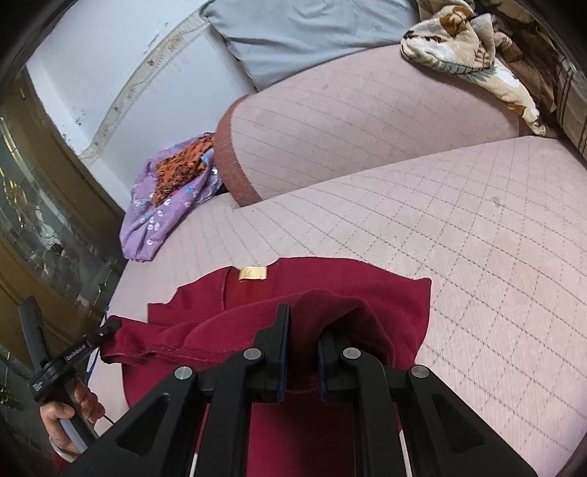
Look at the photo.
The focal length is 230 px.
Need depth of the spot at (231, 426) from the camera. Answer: 4.5 cm
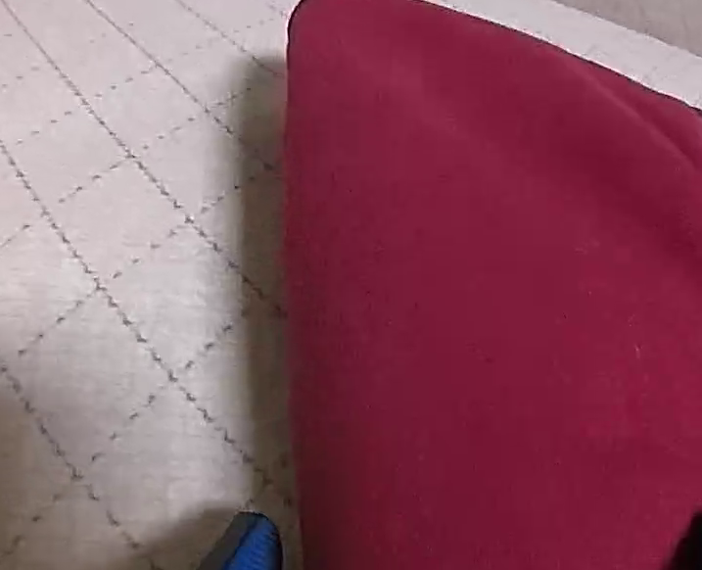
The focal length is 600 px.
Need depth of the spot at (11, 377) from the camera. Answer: 13.2 cm
